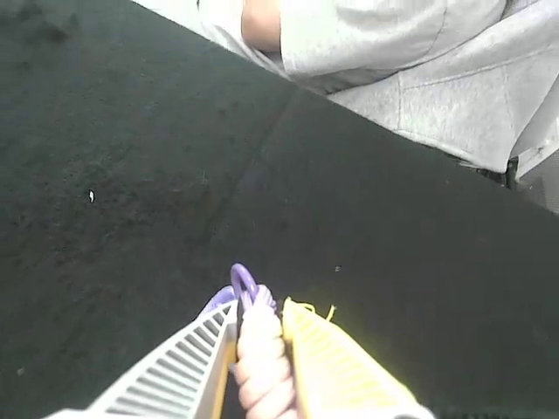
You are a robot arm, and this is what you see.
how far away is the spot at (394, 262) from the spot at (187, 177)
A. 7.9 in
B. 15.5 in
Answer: A.
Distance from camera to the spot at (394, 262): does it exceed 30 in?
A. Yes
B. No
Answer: B.
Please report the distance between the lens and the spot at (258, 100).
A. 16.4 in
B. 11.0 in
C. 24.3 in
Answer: A.
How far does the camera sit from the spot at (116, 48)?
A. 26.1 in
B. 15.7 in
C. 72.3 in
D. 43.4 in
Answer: B.
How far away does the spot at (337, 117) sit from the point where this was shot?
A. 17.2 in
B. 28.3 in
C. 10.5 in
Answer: A.
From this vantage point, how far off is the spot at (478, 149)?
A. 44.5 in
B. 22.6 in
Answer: B.
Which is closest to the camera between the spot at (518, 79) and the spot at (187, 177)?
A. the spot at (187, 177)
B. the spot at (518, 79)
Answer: A.
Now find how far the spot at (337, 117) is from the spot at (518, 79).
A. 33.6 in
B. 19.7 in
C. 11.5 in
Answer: C.
